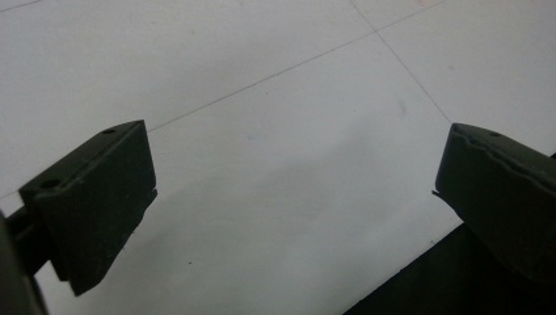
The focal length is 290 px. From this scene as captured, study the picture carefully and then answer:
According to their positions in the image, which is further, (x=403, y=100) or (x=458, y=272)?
(x=403, y=100)

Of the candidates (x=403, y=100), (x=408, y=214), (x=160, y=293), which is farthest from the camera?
(x=403, y=100)

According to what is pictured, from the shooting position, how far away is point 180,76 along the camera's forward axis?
13.8cm

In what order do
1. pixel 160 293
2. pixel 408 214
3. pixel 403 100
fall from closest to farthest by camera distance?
pixel 160 293
pixel 408 214
pixel 403 100

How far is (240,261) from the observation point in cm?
11.3

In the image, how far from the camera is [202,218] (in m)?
0.117

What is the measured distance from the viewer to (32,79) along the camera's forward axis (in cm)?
12.8

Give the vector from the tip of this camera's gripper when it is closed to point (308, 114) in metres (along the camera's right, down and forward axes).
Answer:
(0.010, -0.016, 0.032)

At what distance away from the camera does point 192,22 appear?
0.150 m

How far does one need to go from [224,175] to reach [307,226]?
0.137 feet

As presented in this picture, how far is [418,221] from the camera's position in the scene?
12.9 centimetres

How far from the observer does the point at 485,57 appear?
0.169 metres

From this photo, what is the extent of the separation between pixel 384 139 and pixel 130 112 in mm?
121

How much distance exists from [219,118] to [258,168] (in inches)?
1.19

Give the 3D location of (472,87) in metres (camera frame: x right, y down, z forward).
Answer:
(0.110, -0.040, 0.160)

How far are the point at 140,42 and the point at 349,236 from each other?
0.448 feet

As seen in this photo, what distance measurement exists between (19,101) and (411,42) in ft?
0.656

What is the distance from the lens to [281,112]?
0.138 metres

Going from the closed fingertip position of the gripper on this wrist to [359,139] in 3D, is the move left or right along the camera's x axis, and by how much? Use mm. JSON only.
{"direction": "right", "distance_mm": 35}

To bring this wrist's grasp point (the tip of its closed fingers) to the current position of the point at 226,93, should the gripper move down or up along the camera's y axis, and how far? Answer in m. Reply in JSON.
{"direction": "up", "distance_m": 0.026}

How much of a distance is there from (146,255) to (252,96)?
83 mm

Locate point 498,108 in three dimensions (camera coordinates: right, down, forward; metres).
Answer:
(0.123, -0.028, 0.157)

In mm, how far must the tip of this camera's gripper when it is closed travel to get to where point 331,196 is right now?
35

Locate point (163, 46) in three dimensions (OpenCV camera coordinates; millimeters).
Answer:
(-58, -56, 142)

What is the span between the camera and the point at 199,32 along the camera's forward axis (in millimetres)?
149

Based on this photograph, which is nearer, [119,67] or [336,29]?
[119,67]
